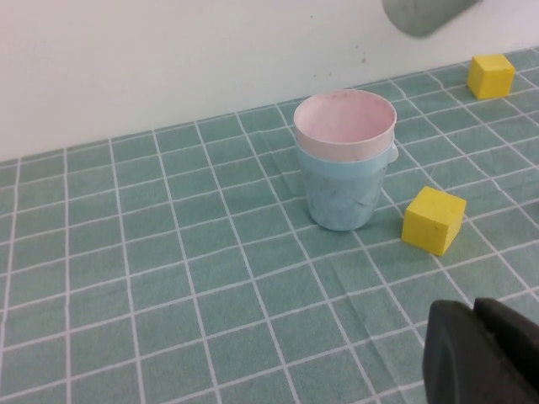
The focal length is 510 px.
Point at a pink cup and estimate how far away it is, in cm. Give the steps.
Location: (343, 125)
Endpoints: (296, 125), (394, 125)
Size in the image = 394 - 296 = 98 px
Real size ≈ 7.8 cm
Distance from the camera = focal length × real size / size in the image = 510 × 7.8 / 98 = 40.6 cm
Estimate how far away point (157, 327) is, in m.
0.386
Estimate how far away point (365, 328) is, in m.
0.372
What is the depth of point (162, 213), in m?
0.485
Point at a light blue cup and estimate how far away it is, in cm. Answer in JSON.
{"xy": [343, 191], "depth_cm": 40.7}
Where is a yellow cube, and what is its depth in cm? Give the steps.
Location: (434, 215)
Endpoints: (421, 247), (444, 192)
Size in the image = √((444 - 421)² + (247 - 192)²) = 60 px
Real size ≈ 4.9 cm
Distance from the camera = focal length × real size / size in the image = 510 × 4.9 / 60 = 41.6 cm
